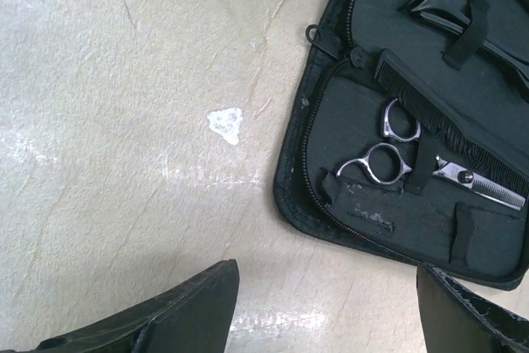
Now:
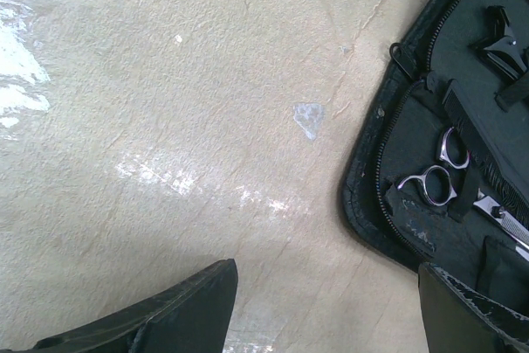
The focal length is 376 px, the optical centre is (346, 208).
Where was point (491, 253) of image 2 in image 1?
[464, 220]
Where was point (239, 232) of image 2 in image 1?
[172, 248]
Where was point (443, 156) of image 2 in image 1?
[386, 132]
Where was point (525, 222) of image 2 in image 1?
[504, 180]
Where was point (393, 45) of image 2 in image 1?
[309, 28]
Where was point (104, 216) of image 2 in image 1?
[29, 258]
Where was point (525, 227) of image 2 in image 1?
[503, 186]
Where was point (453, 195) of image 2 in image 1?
[406, 169]
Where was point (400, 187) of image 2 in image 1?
[339, 174]
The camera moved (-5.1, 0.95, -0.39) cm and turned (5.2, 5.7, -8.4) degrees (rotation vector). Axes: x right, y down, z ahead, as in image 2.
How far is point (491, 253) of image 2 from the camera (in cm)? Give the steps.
Match in image 1: (464, 220)
Lens distortion: small
With the camera's turn undone = (464, 220) rotated by (-5.2, -5.7, 8.4) degrees = (420, 268)
Parallax in x = 420 - 491 = -71 px
Pixels from centre = 420 - 346 = 74 px
Depth = (focal length * move right - pixels from centre * move ahead) / parallax = (376 * (-5.1) - 74 * (-0.39)) / (-71) = (-1917.6 - (-28.86)) / (-71) = -1888.74 / (-71) = 26.6 cm
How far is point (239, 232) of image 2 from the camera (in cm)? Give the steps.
Match in image 1: (172, 248)
Lens distortion: small
With the camera's turn undone = (172, 248) rotated by (-5.2, -5.7, 8.4) degrees = (115, 255)
Parallax in x = 115 - 239 = -124 px
Pixels from centre = 115 - 346 = -231 px
Depth = (focal length * move right - pixels from centre * move ahead) / parallax = (376 * (-5.1) - (-231) * (-0.39)) / (-124) = (-1917.6 - 90.09) / (-124) = -2007.69 / (-124) = 16.2 cm
